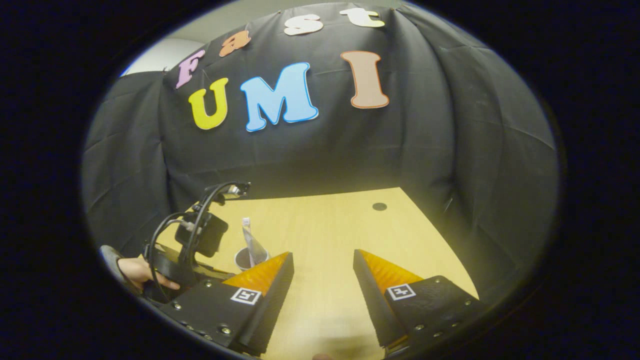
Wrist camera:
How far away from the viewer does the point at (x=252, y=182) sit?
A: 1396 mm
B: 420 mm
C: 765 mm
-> C
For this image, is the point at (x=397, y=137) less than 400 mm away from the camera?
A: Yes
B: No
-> B
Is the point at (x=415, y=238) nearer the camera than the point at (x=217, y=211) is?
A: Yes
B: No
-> A
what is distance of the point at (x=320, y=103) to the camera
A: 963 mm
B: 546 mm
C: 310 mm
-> B
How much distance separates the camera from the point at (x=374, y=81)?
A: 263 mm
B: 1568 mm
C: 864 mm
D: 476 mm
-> D
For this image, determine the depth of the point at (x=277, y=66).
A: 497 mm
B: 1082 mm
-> A
